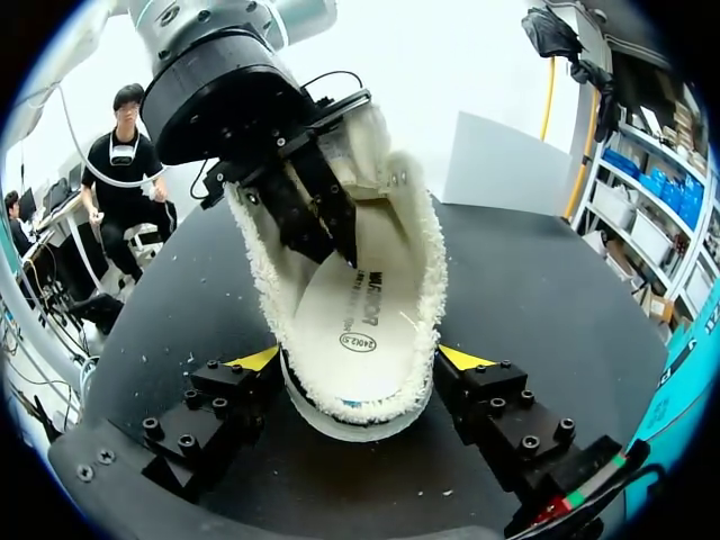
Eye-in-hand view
Of point (437, 118) and point (351, 195), the one sitting further away is point (437, 118).
Of point (456, 226) and point (223, 305), the one sitting further away is point (456, 226).
Of point (515, 277) and point (356, 106), the one sitting further away is point (515, 277).
